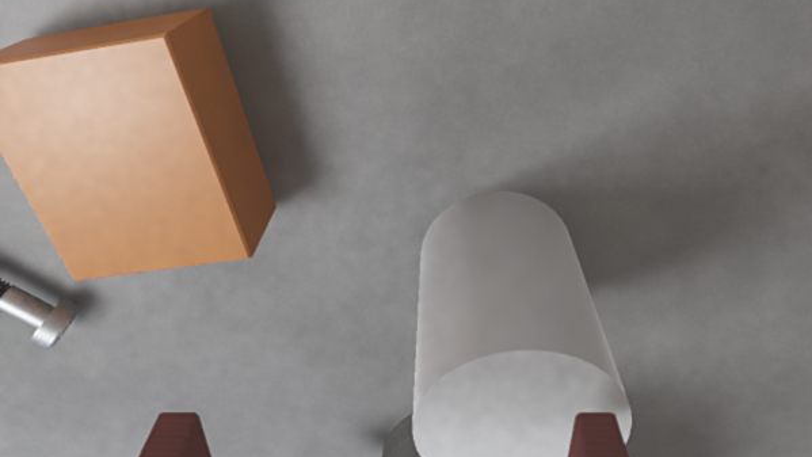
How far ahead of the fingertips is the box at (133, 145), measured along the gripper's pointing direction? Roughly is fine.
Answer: Close to 6 cm.
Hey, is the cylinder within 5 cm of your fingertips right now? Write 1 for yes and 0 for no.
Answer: 1
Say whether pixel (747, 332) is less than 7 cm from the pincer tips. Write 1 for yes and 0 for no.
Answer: 0
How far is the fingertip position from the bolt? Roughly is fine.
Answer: About 16 cm from the bolt.
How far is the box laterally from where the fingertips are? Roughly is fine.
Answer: Around 7 cm to the left.
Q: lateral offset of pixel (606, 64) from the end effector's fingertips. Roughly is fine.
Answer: Best guess: 7 cm to the right.
